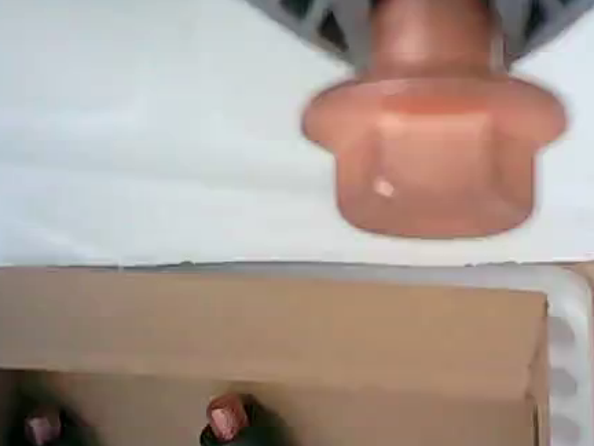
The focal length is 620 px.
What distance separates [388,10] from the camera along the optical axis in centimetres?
8.3

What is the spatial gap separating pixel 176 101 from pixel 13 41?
0.077 meters

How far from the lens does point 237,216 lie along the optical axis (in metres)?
0.281

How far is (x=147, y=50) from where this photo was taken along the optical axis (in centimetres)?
27.0

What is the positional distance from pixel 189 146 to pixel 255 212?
0.138 feet

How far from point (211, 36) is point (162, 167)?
0.202 ft

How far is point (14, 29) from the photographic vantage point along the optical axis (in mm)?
265

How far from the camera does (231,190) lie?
281mm

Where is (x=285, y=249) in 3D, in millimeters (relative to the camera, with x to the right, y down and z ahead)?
(-5, 12, 283)

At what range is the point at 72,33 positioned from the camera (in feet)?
0.880

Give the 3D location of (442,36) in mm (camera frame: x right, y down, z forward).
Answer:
(19, -24, 81)

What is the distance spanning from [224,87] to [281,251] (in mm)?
77

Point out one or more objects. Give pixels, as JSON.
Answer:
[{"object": "cardboard box", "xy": [238, 331]}]

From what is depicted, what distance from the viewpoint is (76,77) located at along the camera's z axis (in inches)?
10.61

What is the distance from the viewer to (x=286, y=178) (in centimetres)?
28.0
